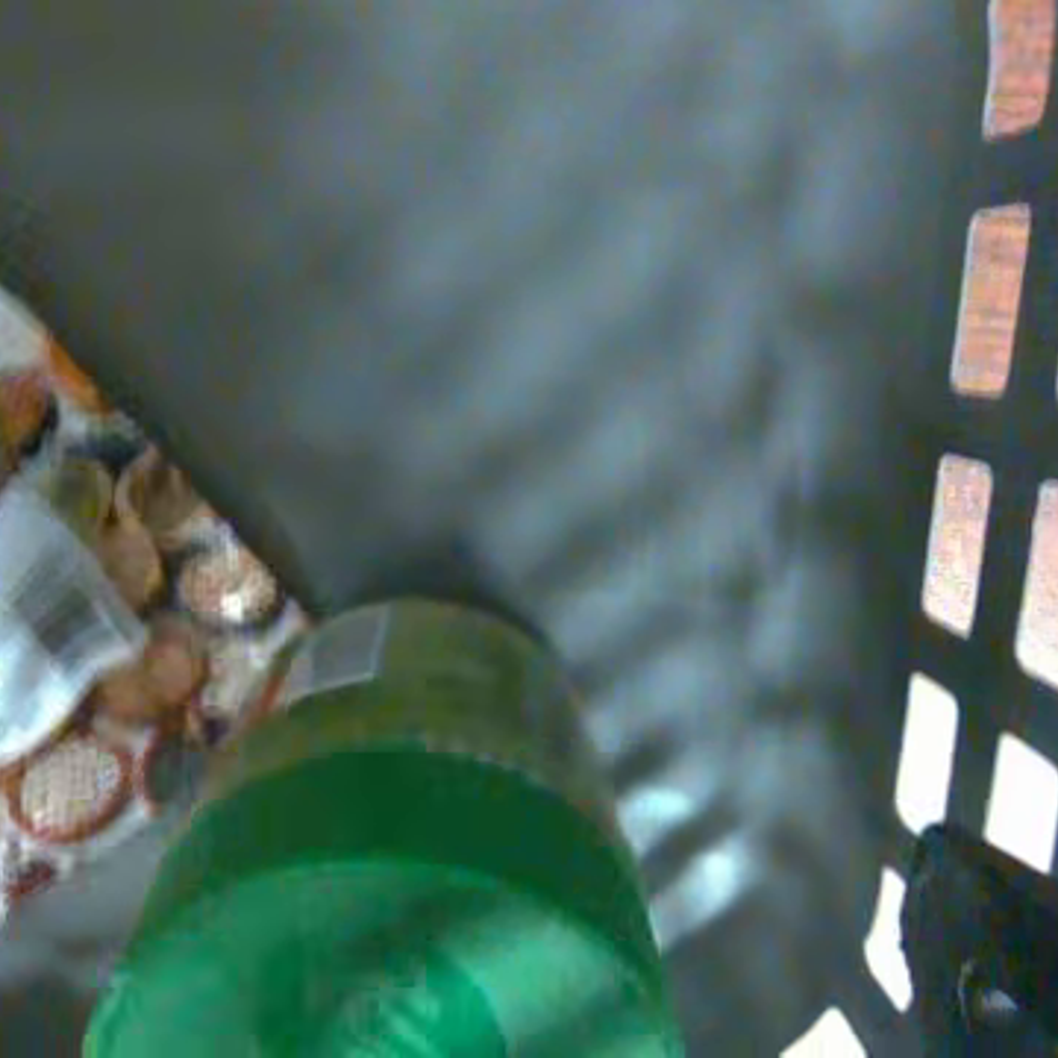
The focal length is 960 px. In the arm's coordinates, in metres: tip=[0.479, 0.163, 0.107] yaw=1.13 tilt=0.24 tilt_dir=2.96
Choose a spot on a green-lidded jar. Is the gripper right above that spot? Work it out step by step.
Green-lidded jar: pixel (383, 839)
Going straight down, the gripper lands at: (415, 876)
Error right in the image ≈ -0.002 m
Error up in the image ≈ 0.005 m
Image right, in the arm's axes = (cos(yaw), sin(yaw)) = (cos(1.13), sin(1.13)) = (0.427, 0.904)
Image up, in the arm's axes = (-sin(yaw), cos(yaw)) = (-0.904, 0.427)
Move = error right × image right + error up × image up = -0.002 × (0.427, 0.904) + 0.005 × (-0.904, 0.427) = (-0.005, 0.000) m
Goal = tip + move = (0.479, 0.163) + (-0.005, 0.000) = (0.474, 0.163) m
Distance to move = √((-0.005)² + 0.000²) = 0.005 m
Lined up (within 0.02 m)? 0.005 < 0.02, so yes
